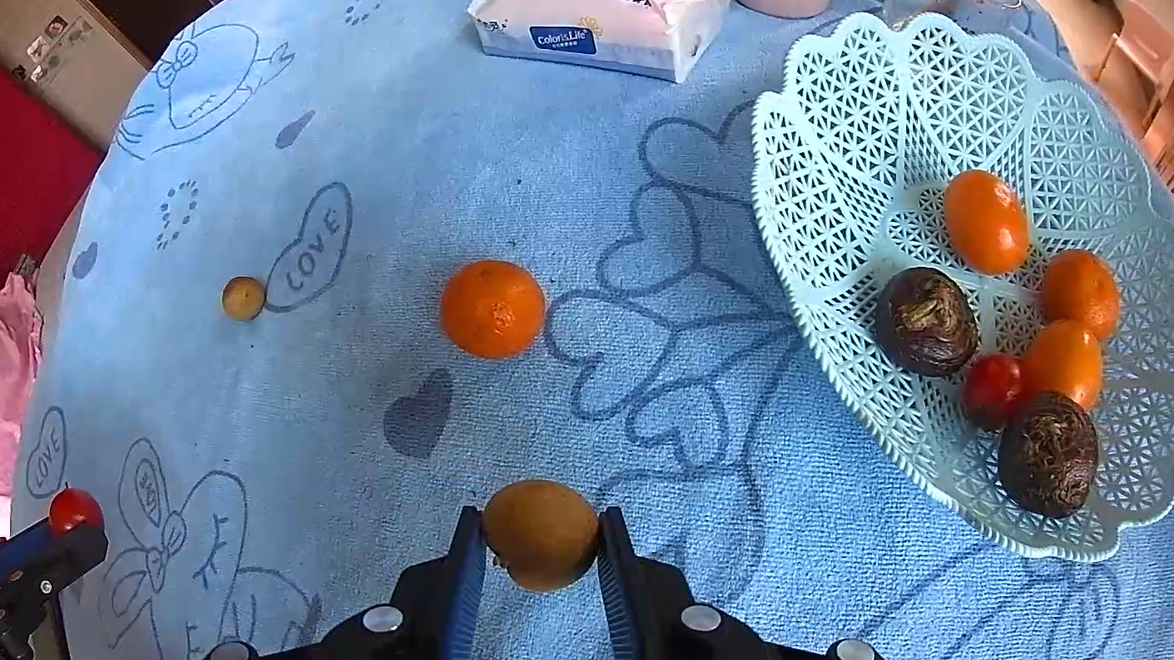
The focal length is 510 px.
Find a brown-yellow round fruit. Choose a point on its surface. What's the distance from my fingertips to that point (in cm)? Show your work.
Where the fingertips would meet: at (540, 537), depth ≈ 12.9 cm
Brown-yellow round fruit: at (540, 534), depth ≈ 10.5 cm
Forward = object depth - fingertip depth = 10.5 - 12.9 = -2.4 cm
Right of the fingertips ≈ 0.0 cm
Down from the fingertips ≈ -0.8 cm
Distance = √(forward² + right² + down²) = √((-2.4)² + 0.0² + (-0.8)²) = 2.5 cm
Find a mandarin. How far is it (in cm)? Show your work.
Position in the image: (492, 309)
Edges: (446, 286), (540, 332)
Size in the image = √((540 - 446)² + (332 - 286)²) = 105 px
Physical size ≈ 3.9 cm
Distance = focal length × physical size / size in the image = 510 × 3.9 / 105 = 18.9 cm
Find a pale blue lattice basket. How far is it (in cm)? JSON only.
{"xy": [859, 126], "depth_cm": 15.9}
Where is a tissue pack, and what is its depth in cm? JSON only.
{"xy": [601, 14], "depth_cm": 19.4}
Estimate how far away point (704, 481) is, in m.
0.165
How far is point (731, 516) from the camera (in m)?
0.159
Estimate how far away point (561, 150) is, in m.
0.221
